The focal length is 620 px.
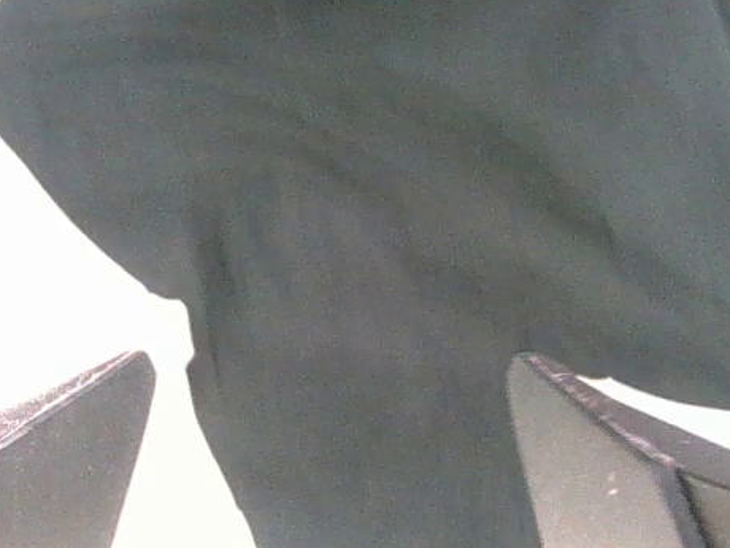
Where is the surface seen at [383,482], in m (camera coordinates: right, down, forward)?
(0.009, 0.098, 0.289)

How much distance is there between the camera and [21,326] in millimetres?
264

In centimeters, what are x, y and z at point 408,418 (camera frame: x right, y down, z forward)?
(2.0, 6.6, 28.4)

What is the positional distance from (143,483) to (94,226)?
0.395 ft

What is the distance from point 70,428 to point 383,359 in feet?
0.599

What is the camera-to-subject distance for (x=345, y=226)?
0.264 meters

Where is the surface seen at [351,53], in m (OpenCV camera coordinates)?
(-0.005, -0.088, 0.250)

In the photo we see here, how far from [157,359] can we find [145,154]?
8.8 cm

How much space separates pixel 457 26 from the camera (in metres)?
0.251

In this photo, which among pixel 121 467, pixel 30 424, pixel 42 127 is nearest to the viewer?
pixel 30 424

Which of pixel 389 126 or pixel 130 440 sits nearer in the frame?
pixel 130 440

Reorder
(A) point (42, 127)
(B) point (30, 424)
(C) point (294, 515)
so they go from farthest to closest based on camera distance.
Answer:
(C) point (294, 515) > (A) point (42, 127) > (B) point (30, 424)

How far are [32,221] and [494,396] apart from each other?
0.215 meters

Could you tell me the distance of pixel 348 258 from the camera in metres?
0.267

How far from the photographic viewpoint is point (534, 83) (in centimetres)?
25.8

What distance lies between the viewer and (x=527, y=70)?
0.842ft

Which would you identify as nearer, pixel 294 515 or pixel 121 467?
pixel 121 467

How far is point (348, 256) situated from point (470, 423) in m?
0.097

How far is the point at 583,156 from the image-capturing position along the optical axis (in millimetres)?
265

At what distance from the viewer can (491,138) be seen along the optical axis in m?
0.261

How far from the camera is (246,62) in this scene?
0.249 m

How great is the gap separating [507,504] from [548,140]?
170mm

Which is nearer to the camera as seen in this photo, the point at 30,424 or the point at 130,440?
the point at 30,424
